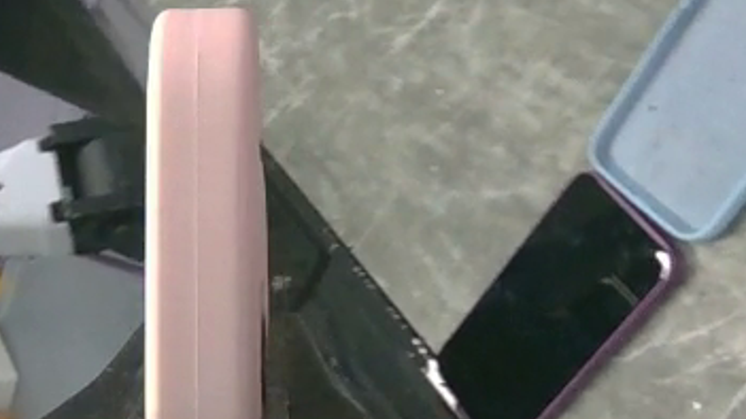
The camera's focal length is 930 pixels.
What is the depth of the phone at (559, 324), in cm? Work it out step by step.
Real size ≈ 7.0 cm
Edge pixels: (500, 272), (603, 362)
Size in the image = √((603 − 500)² + (362 − 272)²) = 137 px
Depth = focal length × real size ÷ size in the image = 930 × 7.0 ÷ 137 = 47.5 cm
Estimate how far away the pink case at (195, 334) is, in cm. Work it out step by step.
Real size ≈ 1.2 cm
Edge pixels: (145, 334), (264, 334)
Size in the image = 264 − 145 = 119 px
Depth = focal length × real size ÷ size in the image = 930 × 1.2 ÷ 119 = 9.4 cm
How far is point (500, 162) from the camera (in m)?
0.498
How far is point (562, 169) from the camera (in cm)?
46.9
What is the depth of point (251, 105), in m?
0.100
